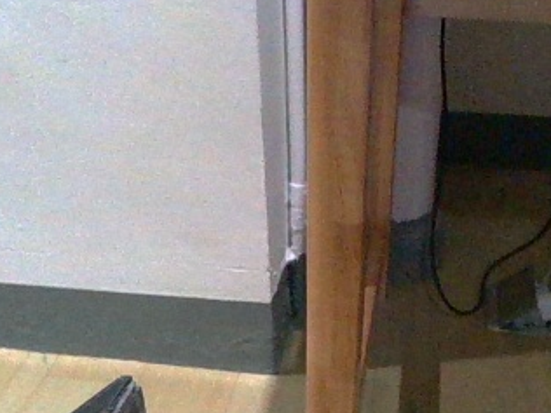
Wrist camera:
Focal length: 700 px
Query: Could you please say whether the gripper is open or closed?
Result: It can't be told from this photo
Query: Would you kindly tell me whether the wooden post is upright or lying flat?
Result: Upright
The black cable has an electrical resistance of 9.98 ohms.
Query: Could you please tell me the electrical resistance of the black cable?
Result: The black cable's electrical resistance is 9.98 ohms.
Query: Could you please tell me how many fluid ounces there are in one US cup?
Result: 8 fluid ounces
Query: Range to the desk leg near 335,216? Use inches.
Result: 17.1 in
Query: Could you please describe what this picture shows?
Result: A wooden furniture leg stands in front of a white wall with a dark strip along its base, with a black cable hanging down on the right above a light brown floor.
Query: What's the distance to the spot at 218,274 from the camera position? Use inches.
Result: 32.2 in
